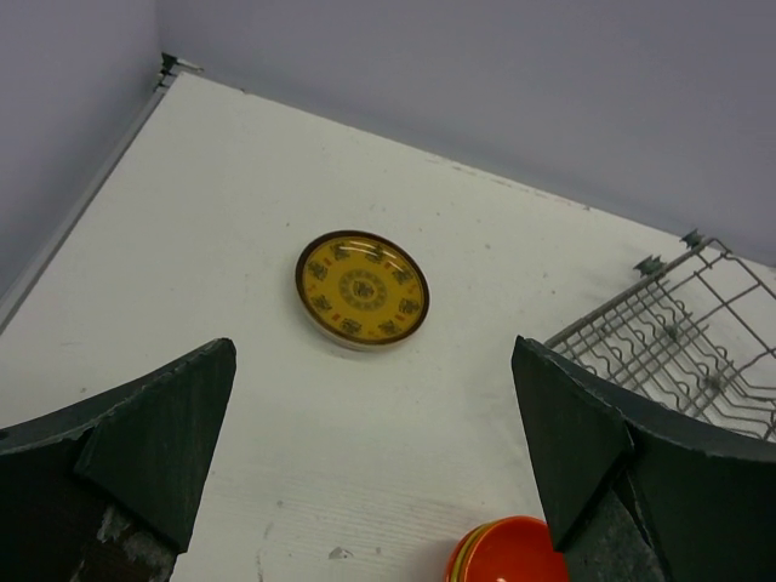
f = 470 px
The gripper needs to line up with the yellow-brown plate at pixel (361, 287); what side-to-side move does that take in centimetres?
About 2.7 cm left, I think.

What is the depth gap between the gripper fingertips and the yellow-brown plate at pixel (361, 287), along the approach direction only in centimetres?
27.6 cm more.

Where is the orange bowl at pixel (513, 551) left-right relative to the gripper fingers, and how far in centimetres?
My estimate is 10.2 cm right.

